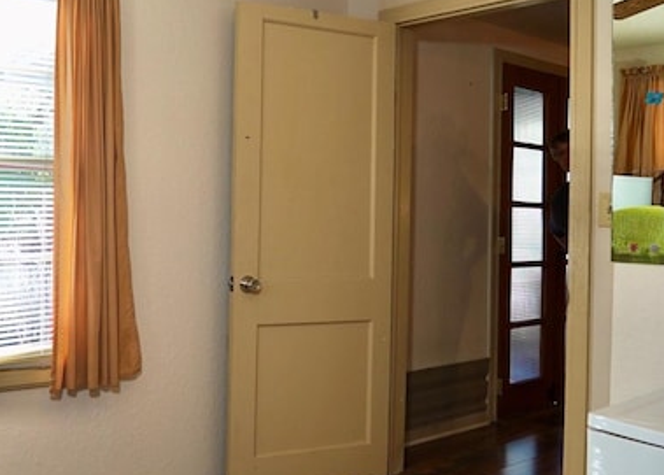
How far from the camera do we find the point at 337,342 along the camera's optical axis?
3.53m

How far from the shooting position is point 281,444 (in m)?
3.40

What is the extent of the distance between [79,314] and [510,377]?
10.1 feet

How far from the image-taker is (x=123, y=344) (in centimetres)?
296

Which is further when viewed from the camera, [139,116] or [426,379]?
[426,379]

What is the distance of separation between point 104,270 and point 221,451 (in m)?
1.08

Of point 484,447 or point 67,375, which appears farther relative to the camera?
point 484,447

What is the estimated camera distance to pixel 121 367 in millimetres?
2959

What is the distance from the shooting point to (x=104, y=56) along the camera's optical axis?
2847 mm

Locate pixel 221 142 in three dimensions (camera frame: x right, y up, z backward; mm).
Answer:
(-492, 421, -3374)

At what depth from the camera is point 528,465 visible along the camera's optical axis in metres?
4.02

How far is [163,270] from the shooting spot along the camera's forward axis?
319 cm

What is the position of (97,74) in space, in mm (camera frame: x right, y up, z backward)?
(-881, 612, -2807)

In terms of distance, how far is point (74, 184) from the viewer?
275cm

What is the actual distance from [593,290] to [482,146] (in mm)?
1907

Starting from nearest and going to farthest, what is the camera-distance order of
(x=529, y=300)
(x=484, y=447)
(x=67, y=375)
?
1. (x=67, y=375)
2. (x=484, y=447)
3. (x=529, y=300)

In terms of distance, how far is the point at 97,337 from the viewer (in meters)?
2.83

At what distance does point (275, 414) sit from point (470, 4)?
1.99 metres

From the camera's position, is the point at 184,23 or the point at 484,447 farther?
the point at 484,447

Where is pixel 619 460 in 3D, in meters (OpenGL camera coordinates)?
(0.64, -0.49, -1.79)

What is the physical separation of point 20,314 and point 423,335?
2.36m

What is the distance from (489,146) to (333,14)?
167cm

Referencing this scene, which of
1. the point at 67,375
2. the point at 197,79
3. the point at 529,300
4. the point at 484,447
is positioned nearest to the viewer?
the point at 67,375
